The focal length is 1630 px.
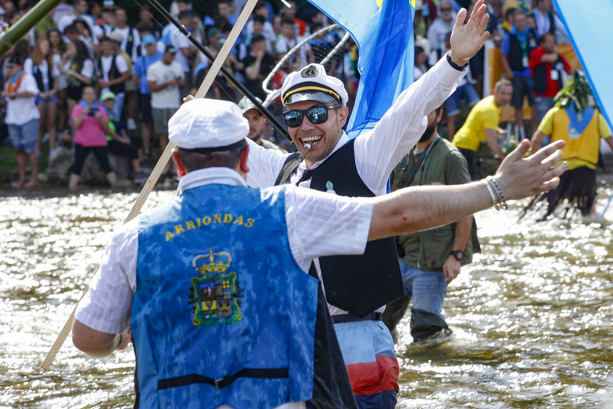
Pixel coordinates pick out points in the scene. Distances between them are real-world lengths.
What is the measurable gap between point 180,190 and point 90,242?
14.6m

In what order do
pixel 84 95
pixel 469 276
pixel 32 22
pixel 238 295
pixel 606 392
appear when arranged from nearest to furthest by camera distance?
pixel 238 295 < pixel 32 22 < pixel 606 392 < pixel 469 276 < pixel 84 95

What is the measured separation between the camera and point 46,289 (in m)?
15.4

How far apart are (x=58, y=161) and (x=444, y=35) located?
7662 mm

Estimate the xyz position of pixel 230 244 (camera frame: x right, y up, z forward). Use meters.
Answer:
(-0.22, -0.12, 4.70)

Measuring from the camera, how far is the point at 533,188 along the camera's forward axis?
4.91m

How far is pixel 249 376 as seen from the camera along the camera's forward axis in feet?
15.4

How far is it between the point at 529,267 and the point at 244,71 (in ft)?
41.4

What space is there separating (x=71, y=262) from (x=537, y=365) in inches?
315

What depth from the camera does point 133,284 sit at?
15.7ft

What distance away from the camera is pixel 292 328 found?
186 inches

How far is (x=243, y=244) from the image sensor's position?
185 inches

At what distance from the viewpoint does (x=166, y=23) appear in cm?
2937

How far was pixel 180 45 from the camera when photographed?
28.5 metres

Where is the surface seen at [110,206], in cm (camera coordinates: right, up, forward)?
(-296, -3, 2464)

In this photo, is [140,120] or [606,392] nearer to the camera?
[606,392]

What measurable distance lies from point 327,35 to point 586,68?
7953 millimetres

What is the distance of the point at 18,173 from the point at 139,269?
2521 centimetres

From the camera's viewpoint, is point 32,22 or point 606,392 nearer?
point 32,22

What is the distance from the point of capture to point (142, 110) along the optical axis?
29.4 meters

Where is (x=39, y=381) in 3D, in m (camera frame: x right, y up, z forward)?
(-1.74, -1.15, 10.62)

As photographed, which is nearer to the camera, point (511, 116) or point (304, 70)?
point (304, 70)

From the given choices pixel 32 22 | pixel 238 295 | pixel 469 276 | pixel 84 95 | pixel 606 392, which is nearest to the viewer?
pixel 238 295
